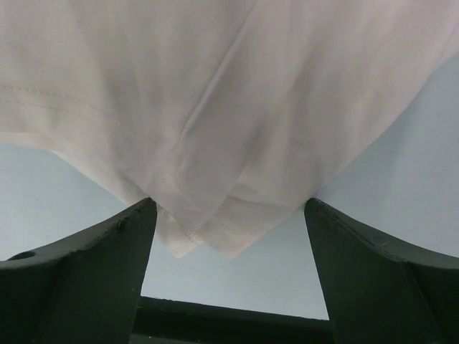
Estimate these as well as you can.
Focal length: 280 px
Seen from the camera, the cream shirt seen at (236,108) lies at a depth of 0.124 meters.
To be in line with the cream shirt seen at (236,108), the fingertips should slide 0.003 meters to the right.
